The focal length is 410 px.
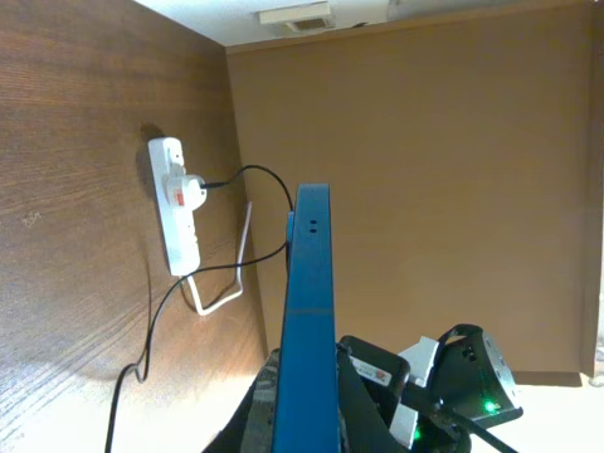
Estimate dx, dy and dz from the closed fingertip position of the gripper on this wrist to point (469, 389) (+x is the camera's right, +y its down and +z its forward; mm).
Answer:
(115, 80, 184)

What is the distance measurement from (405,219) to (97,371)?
26.98 inches

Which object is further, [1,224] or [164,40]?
[164,40]

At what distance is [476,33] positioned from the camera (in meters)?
0.82

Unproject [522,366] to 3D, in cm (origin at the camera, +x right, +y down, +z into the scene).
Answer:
(52.4, 33.3, 94.2)

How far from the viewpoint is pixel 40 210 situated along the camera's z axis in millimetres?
397

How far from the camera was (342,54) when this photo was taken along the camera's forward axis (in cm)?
88.6

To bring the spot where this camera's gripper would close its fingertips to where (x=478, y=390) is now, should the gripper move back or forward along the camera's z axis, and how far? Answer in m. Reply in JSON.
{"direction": "forward", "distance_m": 0.182}

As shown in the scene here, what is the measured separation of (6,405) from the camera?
1.142 ft

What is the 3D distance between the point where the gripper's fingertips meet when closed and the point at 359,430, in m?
0.03

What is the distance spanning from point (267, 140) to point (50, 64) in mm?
572

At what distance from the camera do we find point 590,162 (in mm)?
811

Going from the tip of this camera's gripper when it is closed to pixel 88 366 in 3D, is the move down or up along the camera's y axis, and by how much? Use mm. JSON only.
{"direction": "down", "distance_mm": 116}

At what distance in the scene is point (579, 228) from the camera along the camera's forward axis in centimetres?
85.1

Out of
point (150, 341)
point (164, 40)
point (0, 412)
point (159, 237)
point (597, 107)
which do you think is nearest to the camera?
point (0, 412)

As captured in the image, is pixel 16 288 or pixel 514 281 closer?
pixel 16 288

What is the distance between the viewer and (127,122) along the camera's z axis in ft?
1.79

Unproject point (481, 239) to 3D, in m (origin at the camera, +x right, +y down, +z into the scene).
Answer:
(0.404, 0.030, 0.902)

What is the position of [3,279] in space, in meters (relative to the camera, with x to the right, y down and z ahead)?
(-0.253, 0.045, 0.352)

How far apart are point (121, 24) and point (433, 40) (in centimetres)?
60.3

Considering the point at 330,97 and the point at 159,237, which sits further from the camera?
the point at 330,97

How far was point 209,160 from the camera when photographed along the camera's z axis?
2.625ft

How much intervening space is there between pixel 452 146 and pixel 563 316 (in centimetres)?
46.3

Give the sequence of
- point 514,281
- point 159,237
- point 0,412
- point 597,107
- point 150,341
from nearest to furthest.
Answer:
point 0,412 < point 150,341 < point 159,237 < point 597,107 < point 514,281

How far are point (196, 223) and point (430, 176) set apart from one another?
20.12 inches

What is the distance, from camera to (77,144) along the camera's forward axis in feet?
1.48

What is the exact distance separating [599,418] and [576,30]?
2.38 meters
